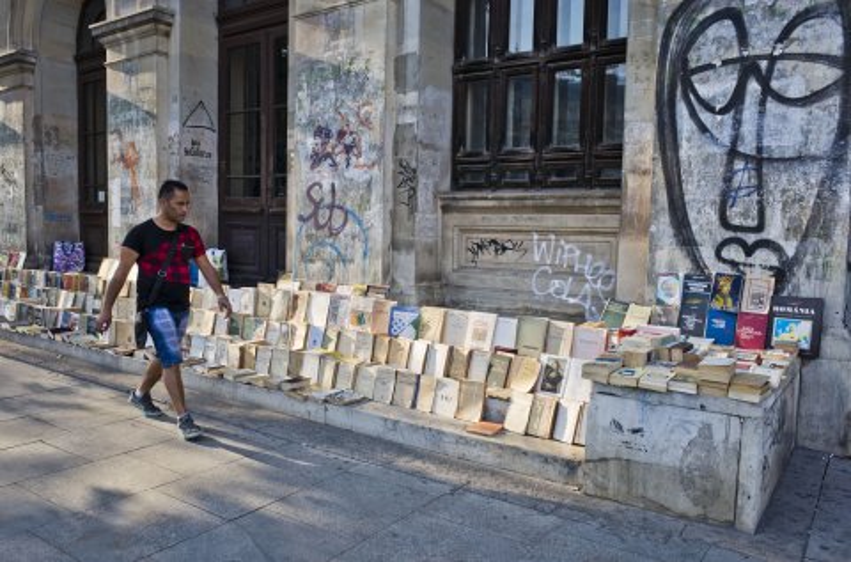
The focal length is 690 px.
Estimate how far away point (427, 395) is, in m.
5.293
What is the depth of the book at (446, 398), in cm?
519.1
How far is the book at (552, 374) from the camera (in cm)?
494.1
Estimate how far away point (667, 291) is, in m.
5.262
